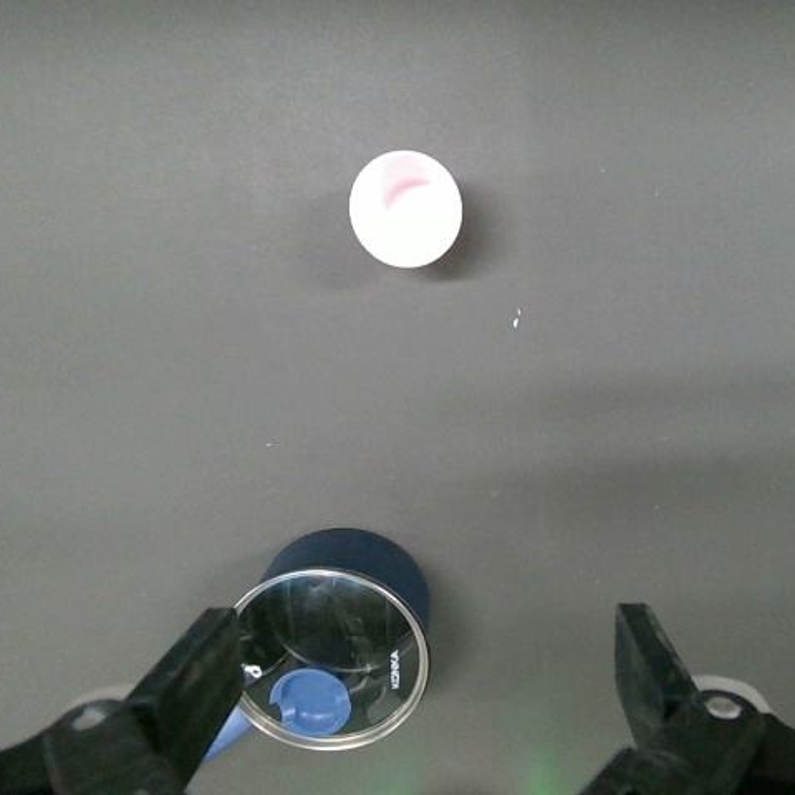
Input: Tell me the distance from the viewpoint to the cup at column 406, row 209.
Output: 0.477 m.
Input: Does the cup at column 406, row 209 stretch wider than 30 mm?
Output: Yep.
